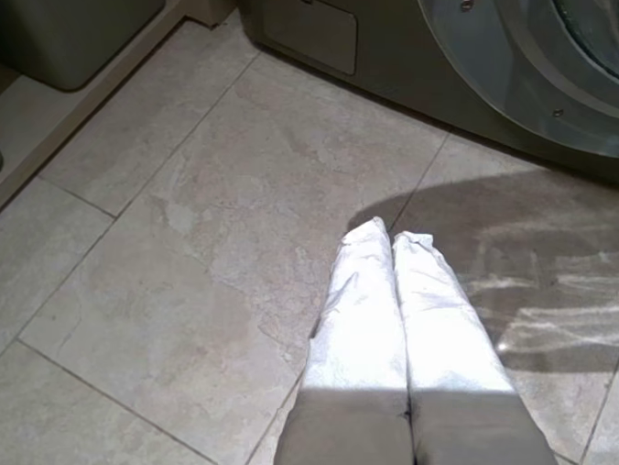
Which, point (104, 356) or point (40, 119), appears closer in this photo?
point (104, 356)

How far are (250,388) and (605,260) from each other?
0.500m

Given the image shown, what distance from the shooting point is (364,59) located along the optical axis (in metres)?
0.864

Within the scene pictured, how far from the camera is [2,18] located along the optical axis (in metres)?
0.803

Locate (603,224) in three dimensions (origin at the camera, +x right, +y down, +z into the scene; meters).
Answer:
(0.411, -0.011, 0.807)

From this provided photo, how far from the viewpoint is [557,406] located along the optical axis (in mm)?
685

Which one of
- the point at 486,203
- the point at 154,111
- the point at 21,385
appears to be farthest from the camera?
the point at 154,111

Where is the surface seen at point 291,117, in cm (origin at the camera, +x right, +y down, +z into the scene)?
(-2.5, -17.3, 92.2)

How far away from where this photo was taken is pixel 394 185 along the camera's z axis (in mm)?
854

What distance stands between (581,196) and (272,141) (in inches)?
17.95

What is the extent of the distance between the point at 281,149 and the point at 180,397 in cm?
38.6

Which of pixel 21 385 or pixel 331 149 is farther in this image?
pixel 331 149

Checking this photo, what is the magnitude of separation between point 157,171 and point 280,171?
0.589 ft

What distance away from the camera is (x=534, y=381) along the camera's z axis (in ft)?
2.302

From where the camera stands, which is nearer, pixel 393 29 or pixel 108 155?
pixel 393 29

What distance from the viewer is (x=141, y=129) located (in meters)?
0.922

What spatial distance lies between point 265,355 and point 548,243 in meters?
0.411

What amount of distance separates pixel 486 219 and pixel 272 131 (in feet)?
1.122

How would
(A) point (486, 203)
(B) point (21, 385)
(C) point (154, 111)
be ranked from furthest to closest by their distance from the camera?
(C) point (154, 111) → (A) point (486, 203) → (B) point (21, 385)

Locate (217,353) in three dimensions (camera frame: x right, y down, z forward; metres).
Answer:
(-0.114, 0.152, 0.738)

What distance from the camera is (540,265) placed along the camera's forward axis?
0.780m

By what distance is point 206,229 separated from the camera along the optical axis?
2.721 feet

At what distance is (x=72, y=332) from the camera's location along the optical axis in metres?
0.760
